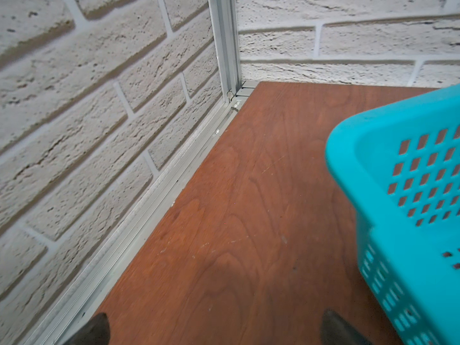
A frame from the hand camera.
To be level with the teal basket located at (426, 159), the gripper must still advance 7.1 centimetres.
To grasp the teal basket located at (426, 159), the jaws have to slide right.
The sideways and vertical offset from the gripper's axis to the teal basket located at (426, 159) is 13.5 centimetres right and 4.5 centimetres up.
